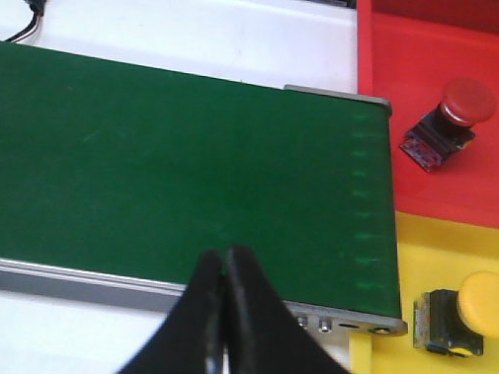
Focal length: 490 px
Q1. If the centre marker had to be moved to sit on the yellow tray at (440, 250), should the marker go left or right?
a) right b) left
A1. a

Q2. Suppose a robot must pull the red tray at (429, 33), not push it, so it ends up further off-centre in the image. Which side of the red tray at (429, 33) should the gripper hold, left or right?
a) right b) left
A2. a

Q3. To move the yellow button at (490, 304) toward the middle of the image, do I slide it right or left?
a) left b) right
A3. a

